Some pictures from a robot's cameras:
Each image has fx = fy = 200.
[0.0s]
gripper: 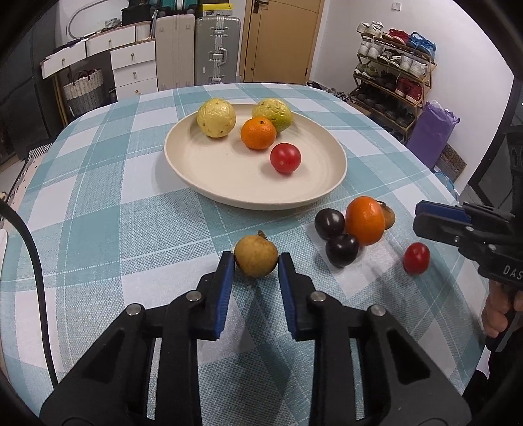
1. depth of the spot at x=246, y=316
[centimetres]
That's 13.5 centimeters.
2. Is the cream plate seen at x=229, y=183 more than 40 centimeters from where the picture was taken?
No.
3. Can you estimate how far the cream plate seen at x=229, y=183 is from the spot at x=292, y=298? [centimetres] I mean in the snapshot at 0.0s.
Straight line: 15.9 centimeters.
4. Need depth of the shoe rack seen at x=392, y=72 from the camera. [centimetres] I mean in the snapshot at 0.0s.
The shoe rack seen at x=392, y=72 sits about 128.2 centimeters away.
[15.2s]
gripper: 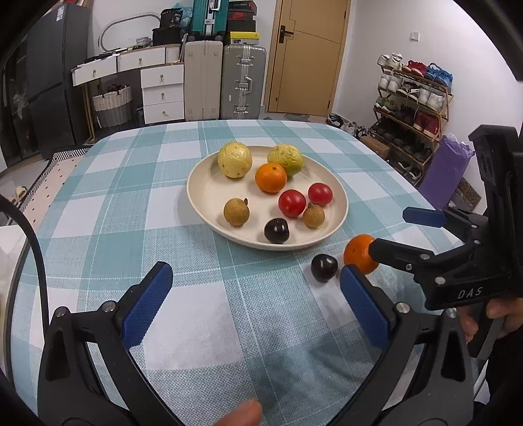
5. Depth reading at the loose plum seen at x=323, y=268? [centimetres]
The camera is 19.7 centimeters from the loose plum seen at x=323, y=268.
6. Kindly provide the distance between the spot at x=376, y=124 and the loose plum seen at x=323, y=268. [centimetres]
Somewhere around 223.6 centimeters.
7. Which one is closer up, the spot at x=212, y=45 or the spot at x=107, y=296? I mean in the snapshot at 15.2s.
The spot at x=107, y=296.
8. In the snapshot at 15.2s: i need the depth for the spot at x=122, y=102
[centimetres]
About 135.6 centimeters from the camera.
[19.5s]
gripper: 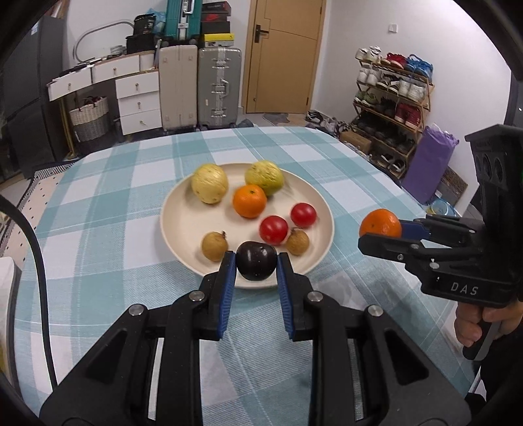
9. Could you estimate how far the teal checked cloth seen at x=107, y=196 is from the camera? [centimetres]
28.9 centimeters.
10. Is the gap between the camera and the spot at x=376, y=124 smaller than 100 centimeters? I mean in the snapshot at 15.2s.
No.
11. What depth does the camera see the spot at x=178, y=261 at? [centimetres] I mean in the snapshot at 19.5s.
22.6 centimeters or so.
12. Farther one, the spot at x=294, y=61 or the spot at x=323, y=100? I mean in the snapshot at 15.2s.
I think the spot at x=323, y=100.
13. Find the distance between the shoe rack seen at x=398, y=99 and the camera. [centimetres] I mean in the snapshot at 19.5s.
Depth: 133.6 centimeters.
